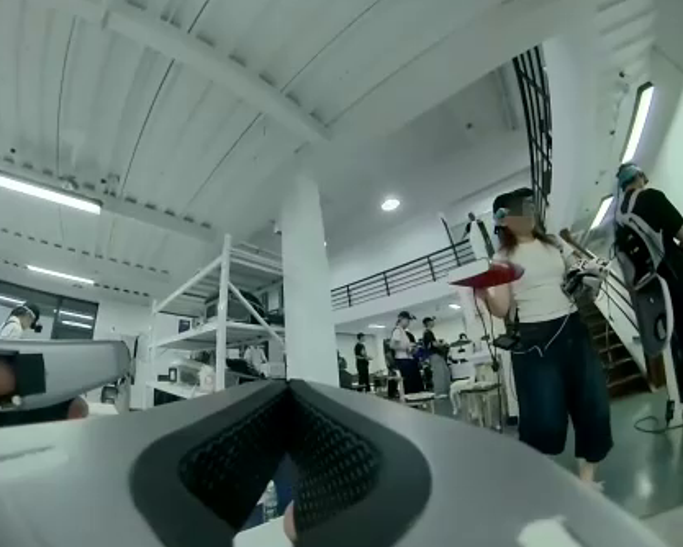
The camera sees the surface at [239, 334] at a depth of 1.70 m.
The distance between the lens and the surface at [272, 66] is 1.26 m.
Of the pair the surface at [117, 310] and the surface at [153, 194], the one farther out is the surface at [117, 310].
Looking at the surface at [407, 184] and the surface at [192, 103], the camera sits closer to the surface at [192, 103].
The surface at [231, 354] appears at a camera distance of 6.24 m.
A straight line from the surface at [407, 184] to the surface at [231, 354] would be 6.88 m long.
The actual distance between the surface at [239, 334] and the surface at [153, 194] is close to 1.80 m.
